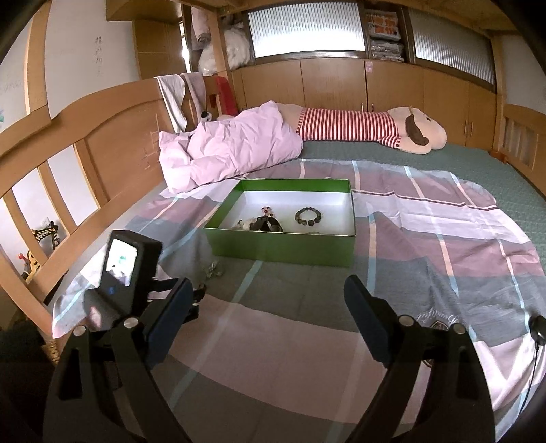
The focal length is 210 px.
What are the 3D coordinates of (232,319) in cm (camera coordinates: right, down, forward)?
(-5.8, 15.1, 29.7)

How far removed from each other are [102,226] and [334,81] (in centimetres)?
131.8

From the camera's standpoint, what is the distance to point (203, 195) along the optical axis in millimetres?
643

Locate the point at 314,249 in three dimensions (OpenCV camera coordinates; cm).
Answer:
(7.4, 4.5, 34.0)

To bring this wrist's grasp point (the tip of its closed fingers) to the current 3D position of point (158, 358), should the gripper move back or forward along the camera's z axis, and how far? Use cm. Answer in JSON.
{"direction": "back", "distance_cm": 6.6}

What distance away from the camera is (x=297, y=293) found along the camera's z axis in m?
0.323

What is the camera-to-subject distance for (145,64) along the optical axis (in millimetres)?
1442

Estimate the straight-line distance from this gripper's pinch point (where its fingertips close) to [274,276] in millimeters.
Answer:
236

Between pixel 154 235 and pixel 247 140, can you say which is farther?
pixel 247 140

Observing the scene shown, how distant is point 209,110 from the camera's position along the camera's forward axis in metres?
1.006

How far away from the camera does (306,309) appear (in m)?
0.295

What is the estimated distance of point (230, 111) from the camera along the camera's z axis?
1157 millimetres

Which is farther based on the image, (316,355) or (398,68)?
(398,68)

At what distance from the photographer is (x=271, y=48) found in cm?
99.3

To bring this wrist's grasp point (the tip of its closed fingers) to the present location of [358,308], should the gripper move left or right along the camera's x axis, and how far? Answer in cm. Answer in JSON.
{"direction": "right", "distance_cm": 4.2}

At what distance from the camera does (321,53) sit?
942mm

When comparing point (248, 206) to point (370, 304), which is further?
point (248, 206)

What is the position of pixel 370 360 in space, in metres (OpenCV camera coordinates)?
(0.132, 0.182, 0.208)

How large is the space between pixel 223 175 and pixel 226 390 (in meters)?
0.632

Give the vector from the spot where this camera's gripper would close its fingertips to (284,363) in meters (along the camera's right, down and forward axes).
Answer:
(0.018, 0.149, 0.101)

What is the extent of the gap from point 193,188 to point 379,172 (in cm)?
64.0

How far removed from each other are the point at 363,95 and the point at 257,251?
1.144 meters

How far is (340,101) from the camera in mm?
1048

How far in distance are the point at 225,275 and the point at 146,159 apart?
58.6 centimetres

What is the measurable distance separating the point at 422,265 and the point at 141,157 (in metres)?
0.883

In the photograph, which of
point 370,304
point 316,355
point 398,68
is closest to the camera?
point 370,304

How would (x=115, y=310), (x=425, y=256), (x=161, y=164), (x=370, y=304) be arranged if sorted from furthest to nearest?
(x=161, y=164) > (x=425, y=256) > (x=115, y=310) > (x=370, y=304)
